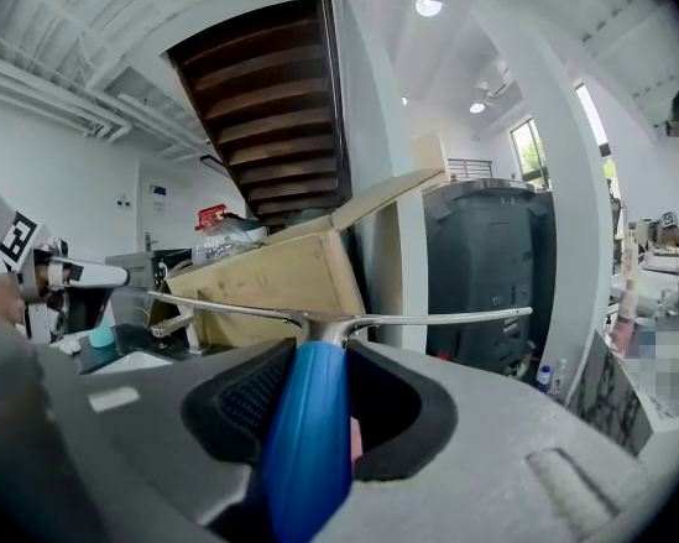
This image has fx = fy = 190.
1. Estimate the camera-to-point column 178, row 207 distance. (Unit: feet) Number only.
7.1
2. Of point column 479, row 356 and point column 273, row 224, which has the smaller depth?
point column 479, row 356
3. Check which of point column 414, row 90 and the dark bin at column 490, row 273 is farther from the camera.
point column 414, row 90
